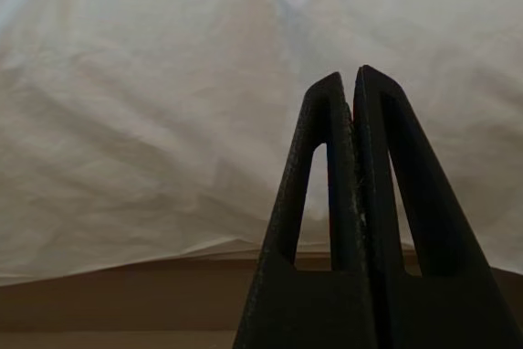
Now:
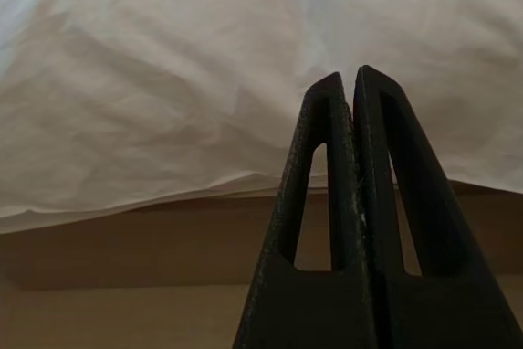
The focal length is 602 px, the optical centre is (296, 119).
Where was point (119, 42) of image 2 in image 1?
[81, 103]
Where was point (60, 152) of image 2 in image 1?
[16, 217]
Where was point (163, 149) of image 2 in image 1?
[133, 216]
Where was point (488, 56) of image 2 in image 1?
[504, 133]
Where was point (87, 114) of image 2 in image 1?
[45, 179]
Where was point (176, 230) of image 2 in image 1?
[152, 278]
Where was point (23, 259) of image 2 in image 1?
out of view
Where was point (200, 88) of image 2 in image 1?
[173, 156]
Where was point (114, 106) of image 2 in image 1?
[76, 171]
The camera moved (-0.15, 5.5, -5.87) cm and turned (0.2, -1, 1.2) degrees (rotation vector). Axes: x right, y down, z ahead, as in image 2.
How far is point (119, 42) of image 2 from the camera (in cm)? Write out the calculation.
Same point in image 1: (81, 103)
Lens distortion: small
With the camera's turn undone = (81, 103) rotated by (-0.2, 1, -1.2) degrees = (93, 110)
Disparity in y = 110 - 42 = 68 px
Pixels from centre = 110 - 119 = -9 px
Depth = (focal length · move down - pixels from centre · move ahead) / disparity = (602 · 5.5 - (-9) · (-5.87)) / 68 = (3311 - 52.83) / 68 = 3258.17 / 68 = 47.9 cm
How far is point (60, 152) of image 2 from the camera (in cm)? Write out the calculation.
Same point in image 1: (16, 217)
Lens distortion: small
With the camera's turn undone = (16, 217) rotated by (-0.2, 1, -1.2) degrees = (31, 224)
Disparity in y = 224 - 152 = 72 px
Pixels from centre = 224 - 119 = 105 px
Depth = (focal length · move down - pixels from centre · move ahead) / disparity = (602 · 5.5 - 105 · (-5.87)) / 72 = (3311 - (-616.35)) / 72 = 3927.35 / 72 = 54.5 cm
